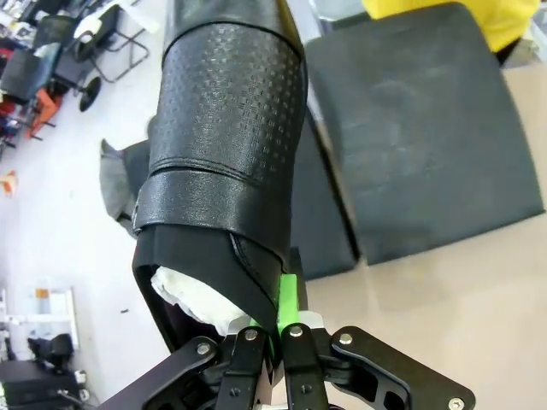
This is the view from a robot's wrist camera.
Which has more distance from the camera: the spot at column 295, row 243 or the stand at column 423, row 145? The spot at column 295, row 243
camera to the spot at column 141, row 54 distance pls 84.9 in
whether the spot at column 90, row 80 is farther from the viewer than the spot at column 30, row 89 Yes
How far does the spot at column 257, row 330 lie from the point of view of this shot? 4.2 in
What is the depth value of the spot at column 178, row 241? 4.1 in
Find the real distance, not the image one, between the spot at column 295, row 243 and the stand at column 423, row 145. 6.8 in
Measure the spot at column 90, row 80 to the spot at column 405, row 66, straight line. 119.0 in
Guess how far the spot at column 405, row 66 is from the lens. 11.2 in
